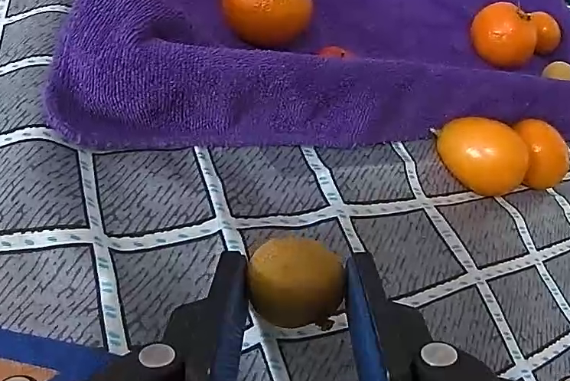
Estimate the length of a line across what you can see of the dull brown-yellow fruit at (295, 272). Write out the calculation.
Real size ≈ 2.3 cm
Edges: (295, 237), (295, 327)
Apparent size = 327 − 237 = 90 px
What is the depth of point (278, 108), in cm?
16.6
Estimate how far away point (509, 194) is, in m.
0.203
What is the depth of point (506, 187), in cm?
18.9
